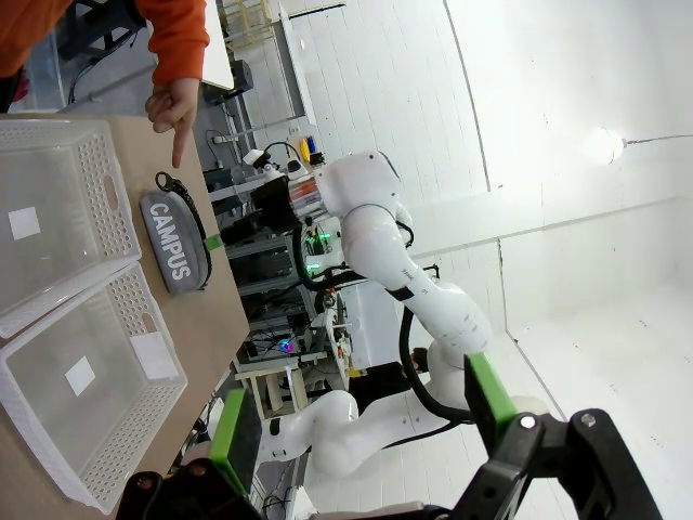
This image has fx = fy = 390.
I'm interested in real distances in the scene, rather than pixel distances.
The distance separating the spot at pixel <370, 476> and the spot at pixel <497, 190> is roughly 2.92 metres.
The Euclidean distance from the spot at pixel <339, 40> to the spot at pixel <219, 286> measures 3.32 metres.
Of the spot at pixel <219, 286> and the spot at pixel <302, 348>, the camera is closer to the spot at pixel <219, 286>.
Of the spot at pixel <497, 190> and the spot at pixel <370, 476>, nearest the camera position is the spot at pixel <370, 476>.
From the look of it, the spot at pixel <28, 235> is 0.37 metres from the camera.
